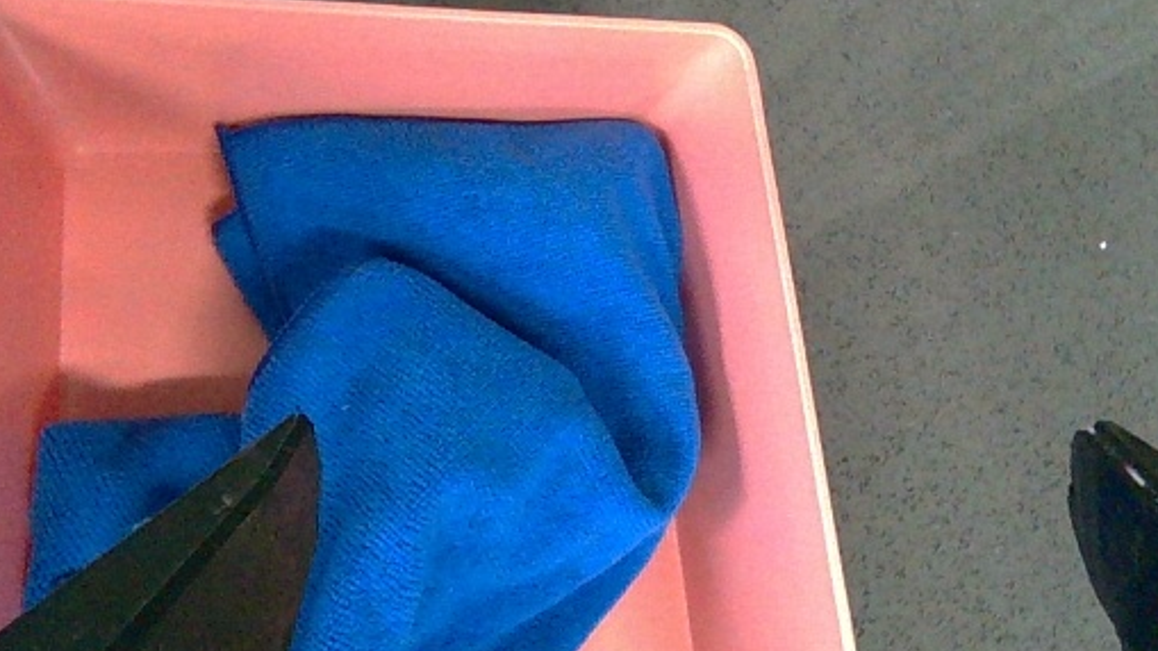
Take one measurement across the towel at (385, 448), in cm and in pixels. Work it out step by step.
Real size ~ 21.5 cm
Edges: (42, 443), (699, 453)
Size in the image = sqrt((699 - 42)**2 + (453 - 443)**2) = 657 px
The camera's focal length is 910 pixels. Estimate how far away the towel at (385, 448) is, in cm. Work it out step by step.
Depth = focal length * real size / size in the image = 910 * 21.5 / 657 = 29.8 cm
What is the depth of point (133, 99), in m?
0.307
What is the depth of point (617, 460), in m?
0.299
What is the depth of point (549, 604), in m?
0.321
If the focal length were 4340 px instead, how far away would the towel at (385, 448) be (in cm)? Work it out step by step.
Depth = focal length * real size / size in the image = 4340 * 21.5 / 657 = 142.0 cm
